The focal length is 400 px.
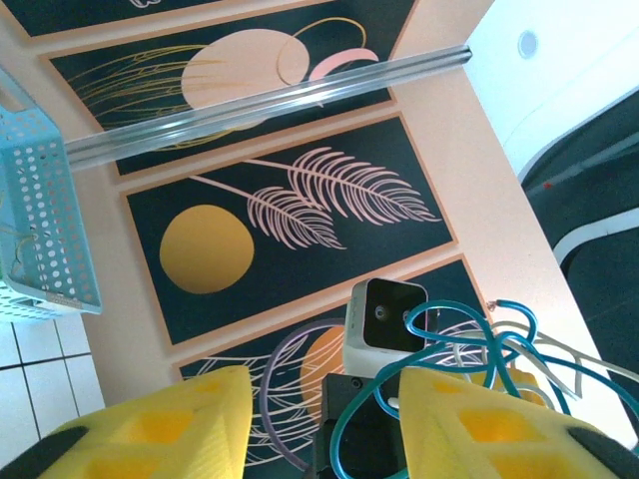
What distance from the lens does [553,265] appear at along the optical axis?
0.862 metres

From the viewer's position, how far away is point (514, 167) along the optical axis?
2451 millimetres

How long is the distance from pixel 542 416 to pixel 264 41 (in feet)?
2.381

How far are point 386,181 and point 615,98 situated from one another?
1581mm

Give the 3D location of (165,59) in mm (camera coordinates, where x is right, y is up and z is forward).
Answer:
(-247, 295, 634)

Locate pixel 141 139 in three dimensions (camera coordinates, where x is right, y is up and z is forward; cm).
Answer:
(-35.1, 20.4, 78.2)

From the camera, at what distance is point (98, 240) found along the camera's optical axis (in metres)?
0.749

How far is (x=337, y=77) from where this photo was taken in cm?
85.4

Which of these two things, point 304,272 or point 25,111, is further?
point 304,272

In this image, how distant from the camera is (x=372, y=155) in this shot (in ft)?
2.839

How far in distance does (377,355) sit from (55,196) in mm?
537

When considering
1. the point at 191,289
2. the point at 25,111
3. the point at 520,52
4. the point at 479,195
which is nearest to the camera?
the point at 25,111

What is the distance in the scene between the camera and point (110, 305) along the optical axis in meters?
0.726

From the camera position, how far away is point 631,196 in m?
1.990

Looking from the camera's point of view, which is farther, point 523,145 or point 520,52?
point 523,145

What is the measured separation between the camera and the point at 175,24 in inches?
22.58

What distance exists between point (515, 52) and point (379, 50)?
1593mm
